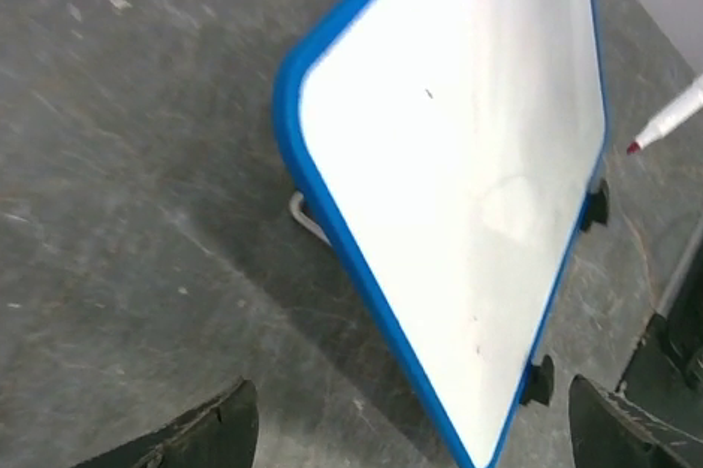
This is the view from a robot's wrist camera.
**Question:** Does the blue strip at (313, 47) lie left or right of the jaws?
**Answer:** Left

**Question:** Hey, is the whiteboard at (439, 106) within 3 inches of your fingertips right now? Yes or no?
**Answer:** No

**Question:** Tell me the distance from the viewpoint to the blue strip at (313, 47).
**Answer:** 5.9 inches

